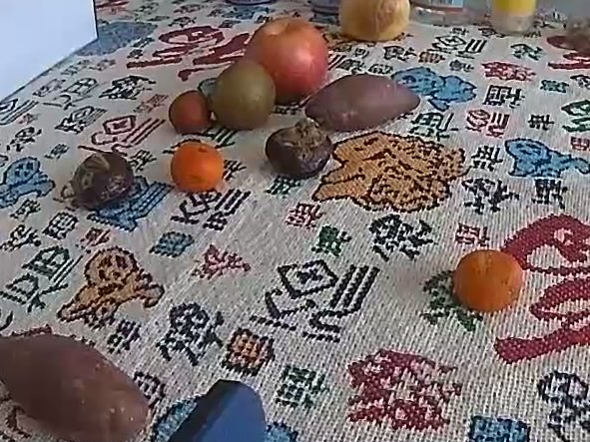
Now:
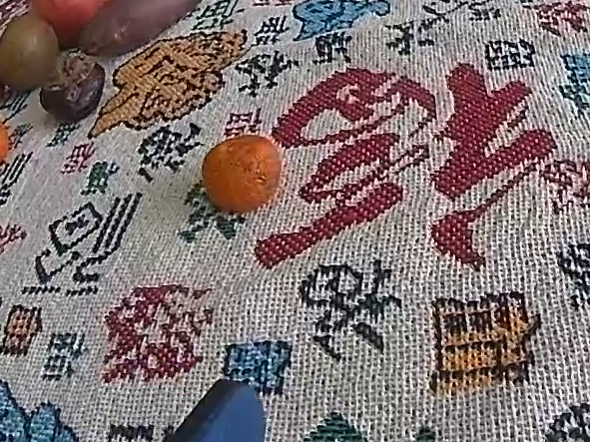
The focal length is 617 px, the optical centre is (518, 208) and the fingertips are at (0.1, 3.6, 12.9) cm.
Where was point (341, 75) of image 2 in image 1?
[557, 218]
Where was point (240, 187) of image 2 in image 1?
[494, 296]
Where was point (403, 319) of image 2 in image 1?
out of view
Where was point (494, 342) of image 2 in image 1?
out of view
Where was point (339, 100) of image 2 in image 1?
[557, 240]
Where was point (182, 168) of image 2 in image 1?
[418, 258]
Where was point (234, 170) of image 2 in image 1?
[490, 280]
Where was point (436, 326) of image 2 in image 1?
out of view
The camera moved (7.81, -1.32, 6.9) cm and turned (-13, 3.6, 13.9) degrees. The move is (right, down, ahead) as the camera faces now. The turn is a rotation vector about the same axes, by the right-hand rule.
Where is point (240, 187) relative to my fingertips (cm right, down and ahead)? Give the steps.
In image 1: (494, 296)
Lens distortion: too large to triangulate
Depth by eye: about 22.0 cm
Right of the camera: about -10.7 cm
Down from the camera: about -0.8 cm
From the fingertips = (right, down, depth) - fingertips = (-10.7, -0.8, 22.0) - (0.1, 3.6, 12.9) = (-10.8, -4.4, 9.1) cm
Is that point where the fingertips would close? no
